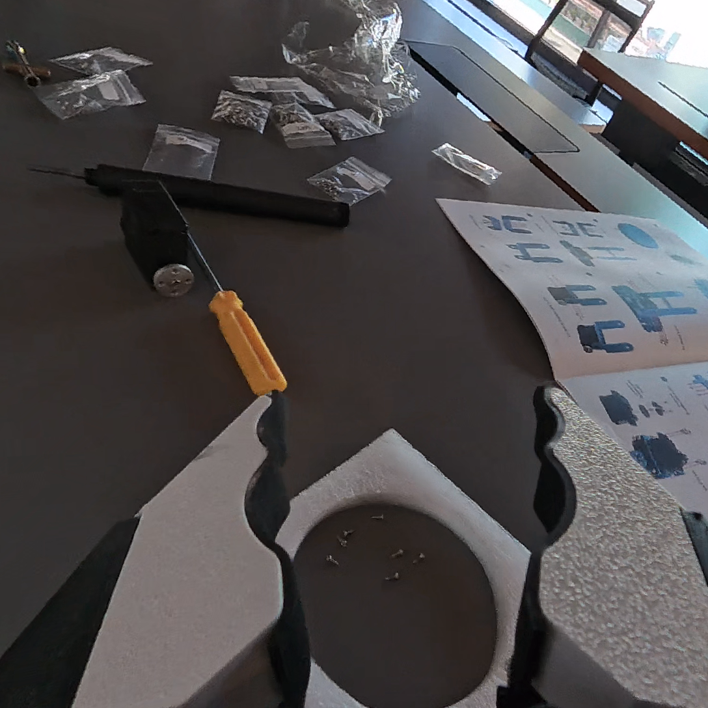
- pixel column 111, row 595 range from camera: 7.6 centimeters.
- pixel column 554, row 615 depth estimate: 6.4 centimeters.
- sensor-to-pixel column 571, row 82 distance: 257.1 centimeters.
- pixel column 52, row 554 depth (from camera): 19.8 centimeters.
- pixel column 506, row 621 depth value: 20.4 centimeters.
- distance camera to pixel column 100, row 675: 6.4 centimeters.
